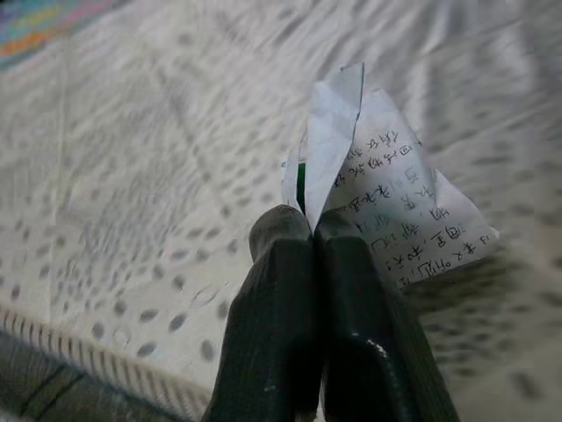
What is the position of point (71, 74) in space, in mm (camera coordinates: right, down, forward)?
(-246, -159, 420)

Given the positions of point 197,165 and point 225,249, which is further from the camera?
point 197,165

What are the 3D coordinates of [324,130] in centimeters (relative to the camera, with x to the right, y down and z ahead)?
(1.2, -2.2, 10.0)

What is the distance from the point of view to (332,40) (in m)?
0.325

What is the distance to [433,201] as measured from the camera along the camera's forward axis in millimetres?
124

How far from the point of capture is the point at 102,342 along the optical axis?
14.6 centimetres

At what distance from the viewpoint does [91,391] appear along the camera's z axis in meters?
0.139

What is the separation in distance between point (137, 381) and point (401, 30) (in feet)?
1.057

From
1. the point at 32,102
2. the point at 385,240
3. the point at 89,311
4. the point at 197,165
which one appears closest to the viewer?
the point at 385,240

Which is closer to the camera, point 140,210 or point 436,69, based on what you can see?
point 140,210

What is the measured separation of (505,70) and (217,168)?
19.6 centimetres

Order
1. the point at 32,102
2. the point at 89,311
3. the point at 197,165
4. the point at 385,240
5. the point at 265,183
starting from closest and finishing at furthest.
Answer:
the point at 385,240
the point at 89,311
the point at 265,183
the point at 197,165
the point at 32,102

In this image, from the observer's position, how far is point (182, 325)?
14.3 centimetres

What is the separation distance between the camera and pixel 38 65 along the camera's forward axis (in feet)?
1.571

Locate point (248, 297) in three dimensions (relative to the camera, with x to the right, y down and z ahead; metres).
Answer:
(-0.006, 0.016, 0.064)

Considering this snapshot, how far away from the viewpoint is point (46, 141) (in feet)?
0.987

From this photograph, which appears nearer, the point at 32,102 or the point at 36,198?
the point at 36,198

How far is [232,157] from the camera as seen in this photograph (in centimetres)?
22.4

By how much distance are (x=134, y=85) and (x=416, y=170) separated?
0.316 m

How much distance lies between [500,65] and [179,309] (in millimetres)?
249

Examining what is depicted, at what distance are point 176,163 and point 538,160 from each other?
202 mm

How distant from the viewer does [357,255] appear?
69 millimetres

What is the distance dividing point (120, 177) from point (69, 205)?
0.114 ft
